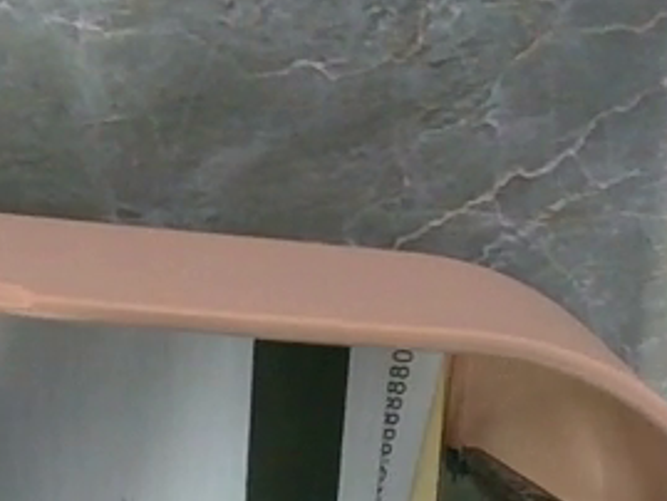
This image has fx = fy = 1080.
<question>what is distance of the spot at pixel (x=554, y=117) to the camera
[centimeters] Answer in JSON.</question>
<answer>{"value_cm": 14.8}</answer>
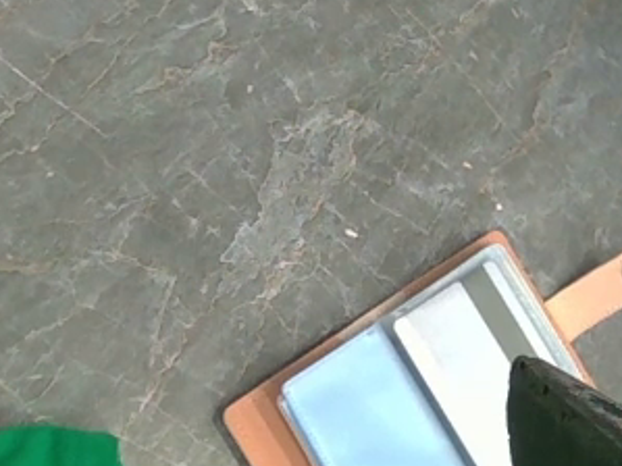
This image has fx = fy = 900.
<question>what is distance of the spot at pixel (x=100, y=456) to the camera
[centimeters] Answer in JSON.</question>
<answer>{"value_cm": 30.4}</answer>
